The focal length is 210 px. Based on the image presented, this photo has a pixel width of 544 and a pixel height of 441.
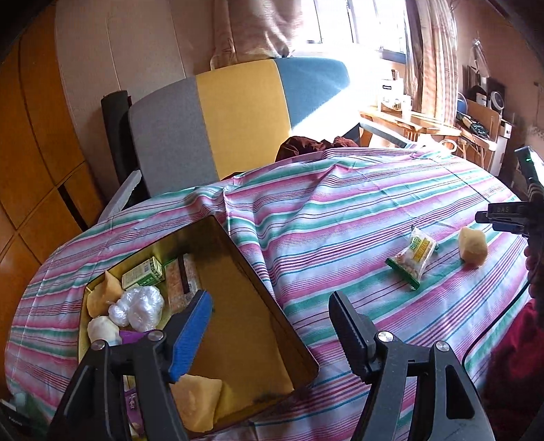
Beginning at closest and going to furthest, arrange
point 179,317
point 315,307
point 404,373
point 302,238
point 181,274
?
point 404,373 → point 179,317 → point 315,307 → point 181,274 → point 302,238

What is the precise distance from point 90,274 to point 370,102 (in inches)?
64.91

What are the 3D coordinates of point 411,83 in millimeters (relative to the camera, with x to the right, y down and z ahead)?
(1047, -1064, 1099)

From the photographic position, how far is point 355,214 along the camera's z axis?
367 millimetres

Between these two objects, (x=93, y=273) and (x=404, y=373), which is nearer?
(x=404, y=373)

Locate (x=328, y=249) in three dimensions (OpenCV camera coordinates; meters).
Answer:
(0.084, 0.042, 0.307)

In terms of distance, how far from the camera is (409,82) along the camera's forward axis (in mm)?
1101

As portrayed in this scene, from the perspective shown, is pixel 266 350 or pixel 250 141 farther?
pixel 250 141

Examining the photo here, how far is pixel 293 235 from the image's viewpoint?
0.33m

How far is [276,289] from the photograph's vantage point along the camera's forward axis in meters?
0.27

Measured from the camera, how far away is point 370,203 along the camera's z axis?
38.9cm

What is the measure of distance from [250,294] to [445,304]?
26.8 centimetres

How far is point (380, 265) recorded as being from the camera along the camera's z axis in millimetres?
268

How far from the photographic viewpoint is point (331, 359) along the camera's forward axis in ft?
0.58

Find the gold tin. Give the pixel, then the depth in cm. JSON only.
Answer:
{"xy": [236, 306], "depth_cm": 25.3}

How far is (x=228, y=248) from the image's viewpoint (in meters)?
0.33

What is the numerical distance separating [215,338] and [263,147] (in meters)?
0.87

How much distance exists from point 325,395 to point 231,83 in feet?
3.46
